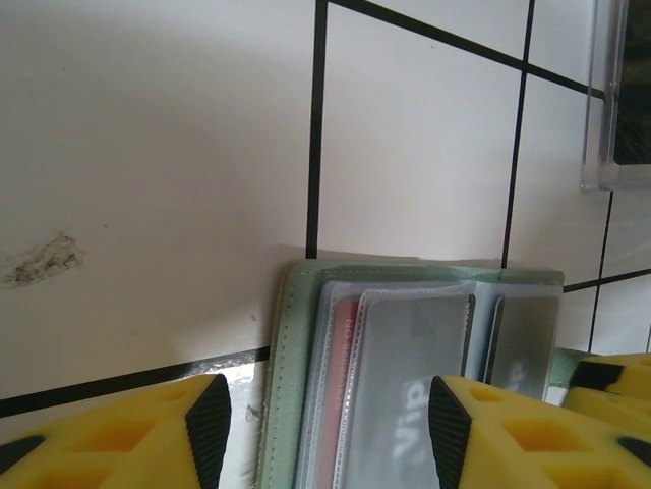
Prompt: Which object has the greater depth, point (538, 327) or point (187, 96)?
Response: Point (538, 327)

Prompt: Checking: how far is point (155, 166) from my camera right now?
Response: 9 centimetres

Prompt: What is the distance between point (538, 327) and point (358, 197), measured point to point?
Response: 11 centimetres

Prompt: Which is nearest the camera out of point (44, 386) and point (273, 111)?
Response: Point (44, 386)

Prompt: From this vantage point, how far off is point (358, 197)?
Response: 13 centimetres

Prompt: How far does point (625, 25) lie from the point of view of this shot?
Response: 19 centimetres

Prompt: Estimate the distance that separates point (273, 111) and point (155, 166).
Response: 3 centimetres

